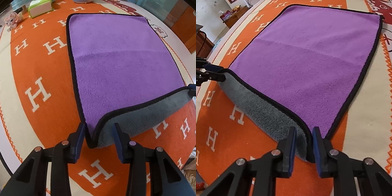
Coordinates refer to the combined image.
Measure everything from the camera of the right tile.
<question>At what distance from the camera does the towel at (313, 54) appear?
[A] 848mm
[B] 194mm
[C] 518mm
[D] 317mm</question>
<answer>[B] 194mm</answer>
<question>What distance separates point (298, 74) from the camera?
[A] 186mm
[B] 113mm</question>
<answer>[A] 186mm</answer>
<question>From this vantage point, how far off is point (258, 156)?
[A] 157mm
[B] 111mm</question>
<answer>[A] 157mm</answer>
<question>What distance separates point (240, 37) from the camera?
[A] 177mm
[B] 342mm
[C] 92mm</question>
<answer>[B] 342mm</answer>
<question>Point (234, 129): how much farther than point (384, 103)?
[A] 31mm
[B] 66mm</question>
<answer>[B] 66mm</answer>
